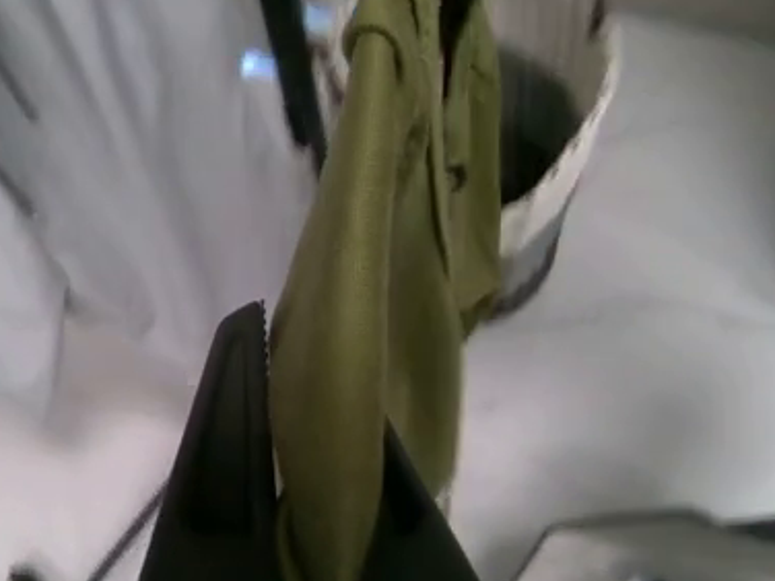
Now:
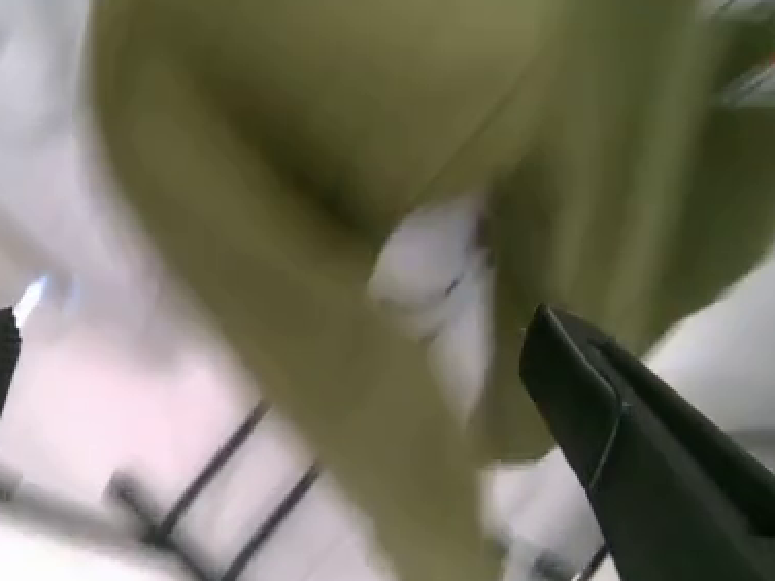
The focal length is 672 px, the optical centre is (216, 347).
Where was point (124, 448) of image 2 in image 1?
[28, 531]
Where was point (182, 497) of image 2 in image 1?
out of view
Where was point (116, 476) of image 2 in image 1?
[16, 570]
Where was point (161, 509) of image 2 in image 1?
out of view
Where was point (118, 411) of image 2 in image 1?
[20, 495]
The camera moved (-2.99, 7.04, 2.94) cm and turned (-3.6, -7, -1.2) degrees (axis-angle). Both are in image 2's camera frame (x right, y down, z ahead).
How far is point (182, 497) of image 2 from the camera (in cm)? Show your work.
In image 1: out of view, so can't triangulate
Estimated depth ≈ 116.6 cm
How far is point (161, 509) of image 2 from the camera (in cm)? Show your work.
In image 1: out of view, so can't triangulate
Estimated depth ≈ 117.2 cm
